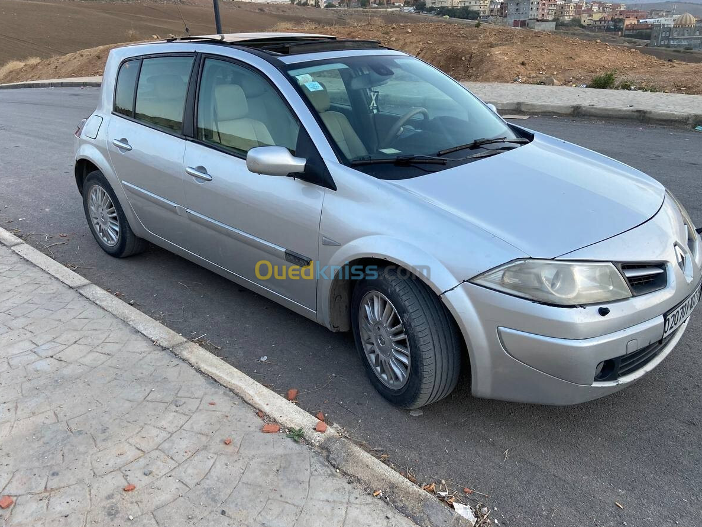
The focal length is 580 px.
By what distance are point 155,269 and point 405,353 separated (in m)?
2.88

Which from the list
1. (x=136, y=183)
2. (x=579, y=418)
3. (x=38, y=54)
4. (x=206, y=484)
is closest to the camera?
(x=206, y=484)

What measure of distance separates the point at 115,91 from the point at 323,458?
144 inches

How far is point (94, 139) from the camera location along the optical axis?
4.87m

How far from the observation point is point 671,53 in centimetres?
6440

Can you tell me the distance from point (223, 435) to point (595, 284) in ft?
6.11

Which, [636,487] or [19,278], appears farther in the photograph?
[19,278]

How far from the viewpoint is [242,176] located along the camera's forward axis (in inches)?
138

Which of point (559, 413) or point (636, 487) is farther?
point (559, 413)

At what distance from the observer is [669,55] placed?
60.0 metres

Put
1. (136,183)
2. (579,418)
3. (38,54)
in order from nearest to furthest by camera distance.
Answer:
(579,418), (136,183), (38,54)

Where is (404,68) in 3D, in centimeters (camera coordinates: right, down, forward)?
(37, -135, 402)

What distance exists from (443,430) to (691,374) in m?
1.52

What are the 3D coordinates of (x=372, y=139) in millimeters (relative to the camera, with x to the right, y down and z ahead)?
(122, -715, 3329)

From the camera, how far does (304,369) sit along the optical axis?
11.4ft

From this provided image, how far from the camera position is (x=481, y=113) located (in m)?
3.97

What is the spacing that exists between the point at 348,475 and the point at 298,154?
172 centimetres

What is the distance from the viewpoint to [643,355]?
106 inches

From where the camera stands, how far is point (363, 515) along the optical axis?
2.34m

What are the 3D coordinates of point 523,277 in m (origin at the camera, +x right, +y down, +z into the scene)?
(0.75, 0.06, 2.50)

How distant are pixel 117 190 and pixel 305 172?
228cm

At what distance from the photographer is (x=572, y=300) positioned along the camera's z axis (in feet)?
8.13

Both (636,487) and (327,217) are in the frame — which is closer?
(636,487)
